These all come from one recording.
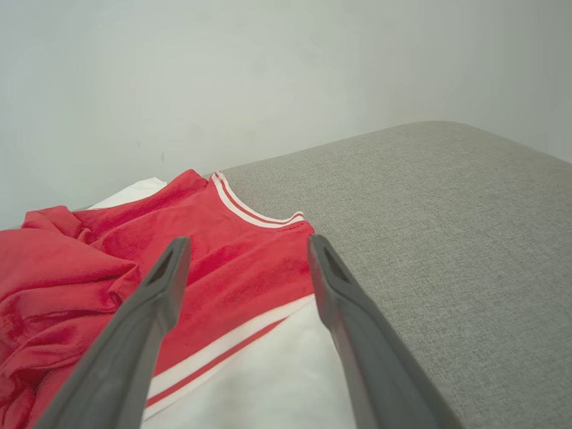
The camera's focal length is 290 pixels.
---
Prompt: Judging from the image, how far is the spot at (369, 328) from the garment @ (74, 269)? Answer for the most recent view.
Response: About 193 millimetres.

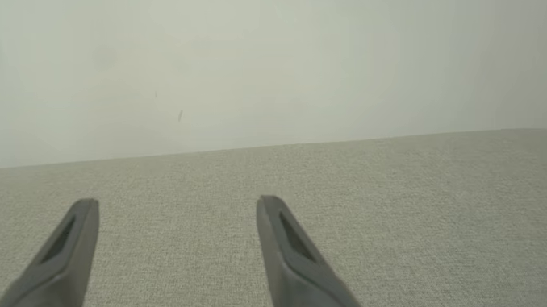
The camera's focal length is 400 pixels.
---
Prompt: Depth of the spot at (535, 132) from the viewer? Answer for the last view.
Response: About 508 millimetres.

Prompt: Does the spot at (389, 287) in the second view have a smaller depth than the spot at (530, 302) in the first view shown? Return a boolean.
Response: False

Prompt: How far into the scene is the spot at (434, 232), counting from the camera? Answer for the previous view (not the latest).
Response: About 229 millimetres.

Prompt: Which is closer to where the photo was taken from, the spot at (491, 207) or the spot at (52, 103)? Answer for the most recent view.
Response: The spot at (491, 207).

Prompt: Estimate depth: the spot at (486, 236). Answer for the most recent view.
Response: About 297 millimetres.

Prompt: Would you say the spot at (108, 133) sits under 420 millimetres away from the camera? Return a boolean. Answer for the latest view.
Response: False

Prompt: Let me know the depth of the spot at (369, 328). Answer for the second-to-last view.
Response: About 71 millimetres.

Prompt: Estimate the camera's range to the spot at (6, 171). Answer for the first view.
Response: About 518 millimetres.

